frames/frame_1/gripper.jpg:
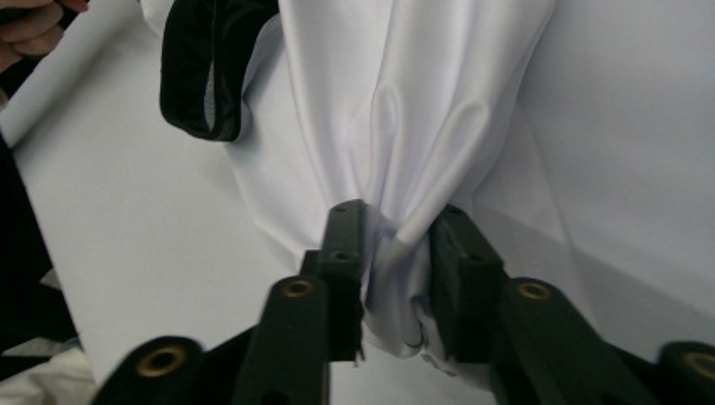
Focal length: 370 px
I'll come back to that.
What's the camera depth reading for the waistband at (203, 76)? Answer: I'd estimate 20.0 cm.
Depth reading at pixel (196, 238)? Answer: Roughly 19.3 cm.
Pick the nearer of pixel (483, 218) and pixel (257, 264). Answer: Pixel (483, 218), it seems.
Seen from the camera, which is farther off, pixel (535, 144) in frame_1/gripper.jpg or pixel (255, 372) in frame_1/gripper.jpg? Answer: Pixel (535, 144) in frame_1/gripper.jpg.
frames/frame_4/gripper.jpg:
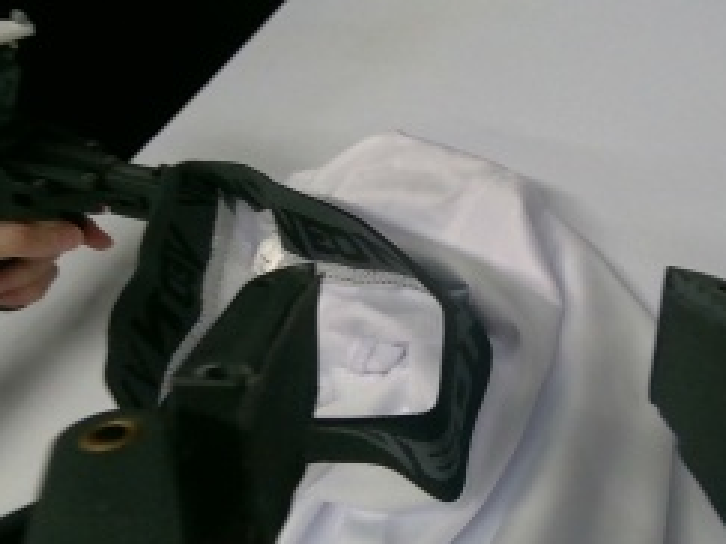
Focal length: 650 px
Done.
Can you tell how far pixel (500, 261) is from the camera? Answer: It's 21.3 cm away.
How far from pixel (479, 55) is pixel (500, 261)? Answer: Roughly 18.2 cm.
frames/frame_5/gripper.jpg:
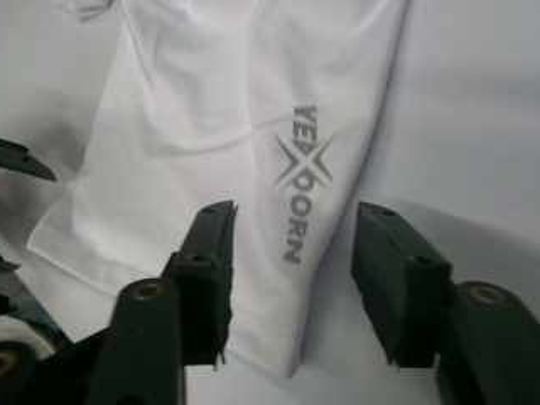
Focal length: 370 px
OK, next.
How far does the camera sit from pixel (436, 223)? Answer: Approximately 11.9 cm.
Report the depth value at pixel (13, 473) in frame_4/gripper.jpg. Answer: Approximately 36.3 cm.
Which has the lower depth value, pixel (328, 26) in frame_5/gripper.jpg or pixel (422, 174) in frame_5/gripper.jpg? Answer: Going with pixel (422, 174) in frame_5/gripper.jpg.
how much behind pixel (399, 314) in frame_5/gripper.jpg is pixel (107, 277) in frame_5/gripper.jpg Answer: 11.7 cm.
